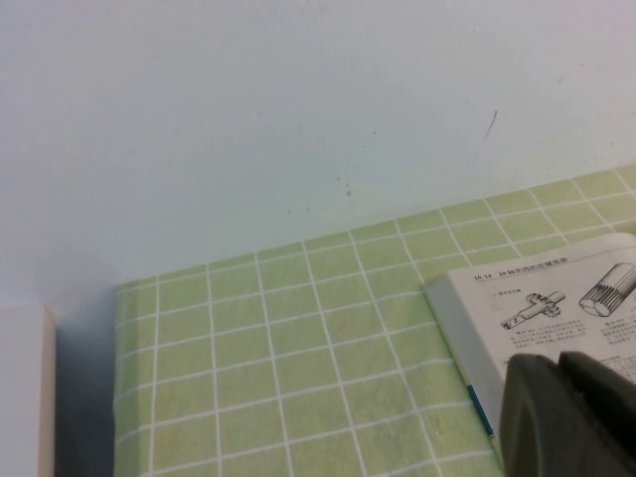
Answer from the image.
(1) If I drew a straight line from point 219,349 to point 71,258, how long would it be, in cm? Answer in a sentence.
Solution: The distance from point 219,349 to point 71,258 is 16.7 cm.
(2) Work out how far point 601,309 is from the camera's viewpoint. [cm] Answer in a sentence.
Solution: The range from the camera to point 601,309 is 47.5 cm.
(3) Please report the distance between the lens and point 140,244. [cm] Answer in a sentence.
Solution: From the viewpoint of this photo, point 140,244 is 56.0 cm away.
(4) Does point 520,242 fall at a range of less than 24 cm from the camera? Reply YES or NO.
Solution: NO.
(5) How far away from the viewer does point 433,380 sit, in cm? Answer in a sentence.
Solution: From the viewpoint of this photo, point 433,380 is 45.6 cm away.
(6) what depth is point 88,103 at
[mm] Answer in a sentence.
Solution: The distance from the camera to point 88,103 is 463 mm.
